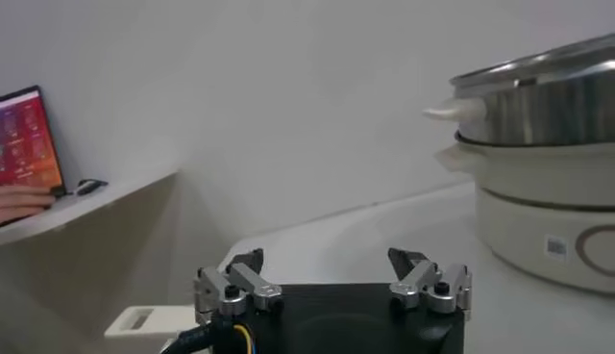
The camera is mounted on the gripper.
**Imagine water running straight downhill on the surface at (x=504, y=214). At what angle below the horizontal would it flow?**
About 86°

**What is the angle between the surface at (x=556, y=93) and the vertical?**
About 3°

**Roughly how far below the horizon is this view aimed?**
About 12°

